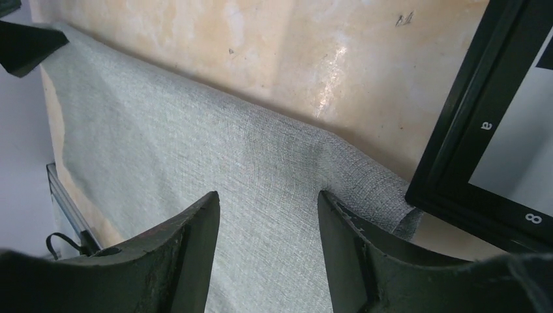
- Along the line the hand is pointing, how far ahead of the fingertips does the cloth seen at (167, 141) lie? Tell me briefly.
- The cloth seen at (167, 141): 8.5 centimeters.
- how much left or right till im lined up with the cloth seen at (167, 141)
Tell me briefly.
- 8.8 centimeters left, approximately.
